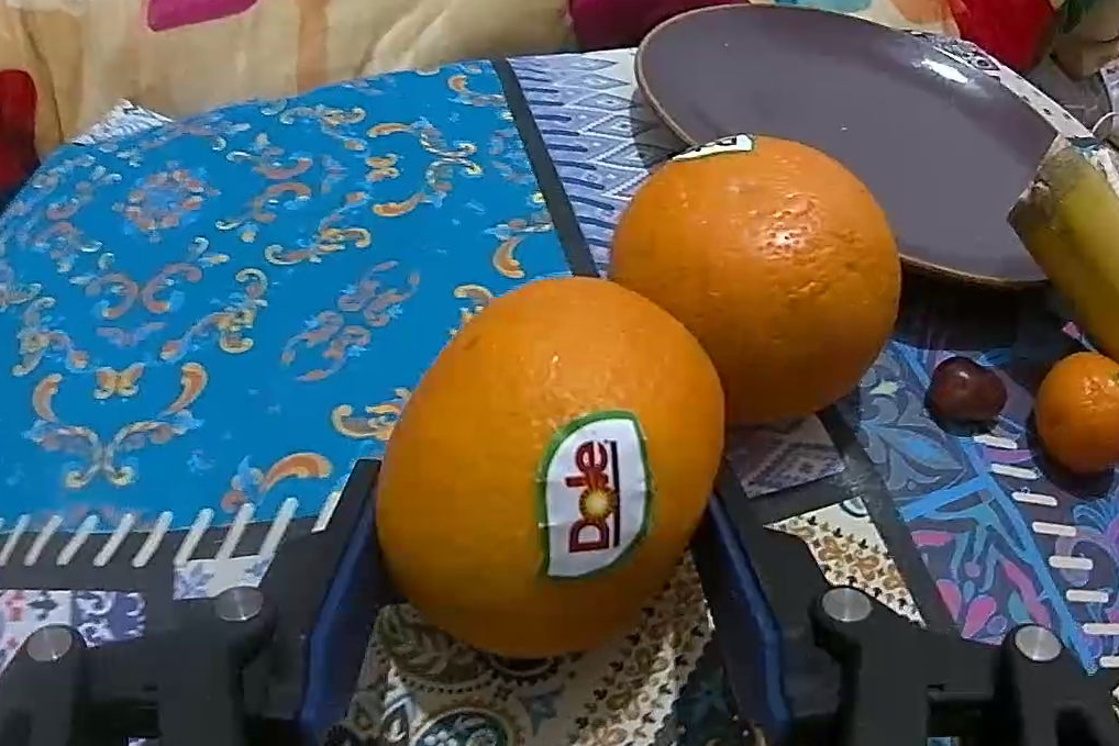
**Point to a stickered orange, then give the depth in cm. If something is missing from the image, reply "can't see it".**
(550, 463), 8.5 centimeters

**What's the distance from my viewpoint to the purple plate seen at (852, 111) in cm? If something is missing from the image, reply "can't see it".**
25.6

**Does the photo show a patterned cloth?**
yes

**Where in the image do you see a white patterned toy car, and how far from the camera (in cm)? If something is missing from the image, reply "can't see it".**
can't see it

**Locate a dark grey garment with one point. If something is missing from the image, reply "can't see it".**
can't see it

